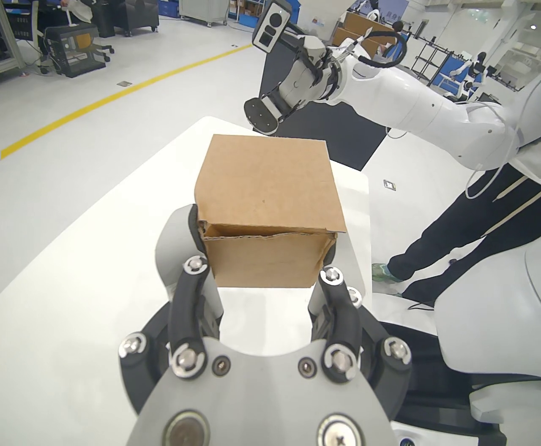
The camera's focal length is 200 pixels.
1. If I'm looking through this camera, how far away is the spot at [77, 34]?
1.84 m
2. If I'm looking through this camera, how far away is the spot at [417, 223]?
1.72 m
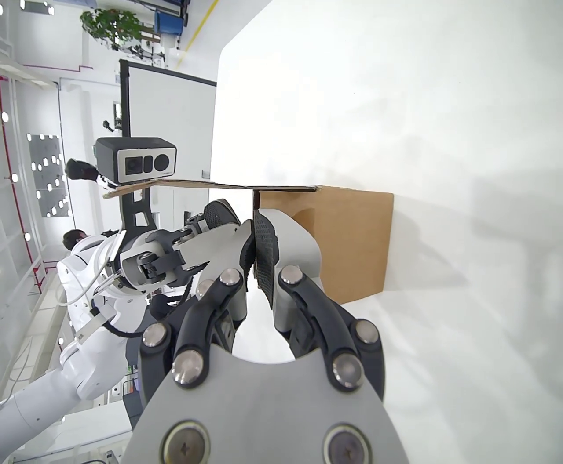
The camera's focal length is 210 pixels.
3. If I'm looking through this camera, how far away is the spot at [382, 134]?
0.17 m
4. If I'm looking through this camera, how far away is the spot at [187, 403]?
0.05 m
